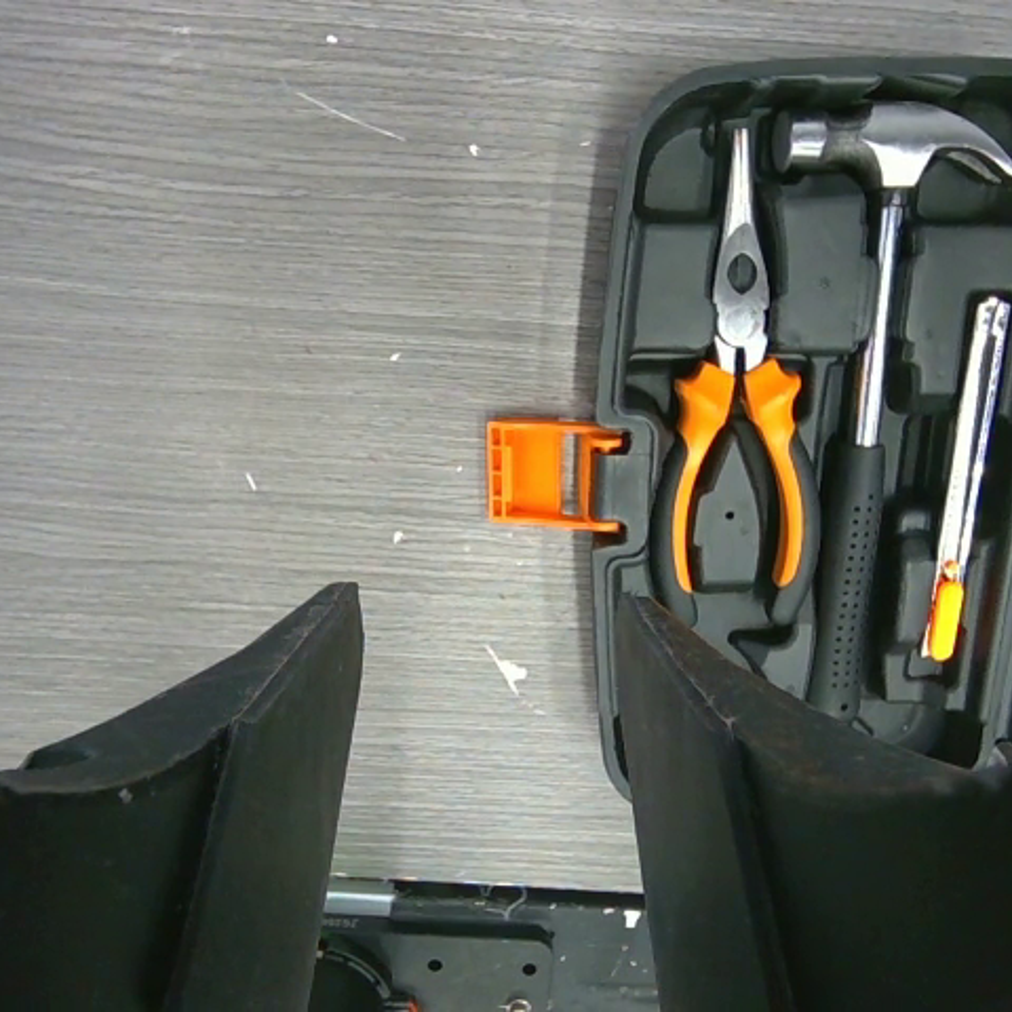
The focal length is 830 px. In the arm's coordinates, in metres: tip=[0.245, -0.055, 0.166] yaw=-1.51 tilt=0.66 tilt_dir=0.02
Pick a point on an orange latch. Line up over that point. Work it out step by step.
Orange latch: pixel (536, 485)
Going straight down, the gripper lands at: (476, 461)
Error right in the picture ≈ 0.021 m
Error up in the picture ≈ -0.008 m
Picture right, in the arm's axes = (cos(yaw), sin(yaw)) = (cos(-1.51), sin(-1.51)) = (0.061, -0.998)
Picture up, in the arm's axes = (-sin(yaw), cos(yaw)) = (0.998, 0.061)
Move = error right * picture right + error up * picture up = 0.021 * (0.061, -0.998) + (-0.008) * (0.998, 0.061) = (-0.007, -0.021) m
Goal = tip + move = (0.245, -0.055) + (-0.007, -0.021) = (0.238, -0.076) m
Distance to move = sqrt((-0.007)^2 + (-0.021)^2) = 0.022 m
Lined up already (within 0.02 m)? 0.022 >= 0.02, so no
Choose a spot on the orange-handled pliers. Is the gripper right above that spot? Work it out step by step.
Orange-handled pliers: pixel (738, 348)
Going straight down, the gripper lands at: (476, 461)
Error right in the picture ≈ 0.083 m
Error up in the picture ≈ 0.042 m
Picture right, in the arm's axes = (cos(yaw), sin(yaw)) = (cos(-1.51), sin(-1.51)) = (0.061, -0.998)
Picture up, in the arm's axes = (-sin(yaw), cos(yaw)) = (0.998, 0.061)
Move = error right * picture right + error up * picture up = 0.083 * (0.061, -0.998) + 0.042 * (0.998, 0.061) = (0.047, -0.080) m
Goal = tip + move = (0.245, -0.055) + (0.047, -0.080) = (0.292, -0.135) m
Distance to move = sqrt(0.047^2 + (-0.080)^2) = 0.093 m
Lined up (within 0.02 m)? 0.093 >= 0.02, so no
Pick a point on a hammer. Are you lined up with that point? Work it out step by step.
Hammer: pixel (888, 142)
Going straight down, the gripper lands at: (476, 461)
Error right in the picture ≈ 0.124 m
Error up in the picture ≈ 0.105 m
Picture right, in the arm's axes = (cos(yaw), sin(yaw)) = (cos(-1.51), sin(-1.51)) = (0.061, -0.998)
Picture up, in the arm's axes = (-sin(yaw), cos(yaw)) = (0.998, 0.061)
Move = error right * picture right + error up * picture up = 0.124 * (0.061, -0.998) + 0.105 * (0.998, 0.061) = (0.112, -0.117) m
Goal = tip + move = (0.245, -0.055) + (0.112, -0.117) = (0.357, -0.172) m
Distance to move = sqrt(0.112^2 + (-0.117)^2) = 0.162 m
Lined up (within 0.02 m)? 0.162 >= 0.02, so no
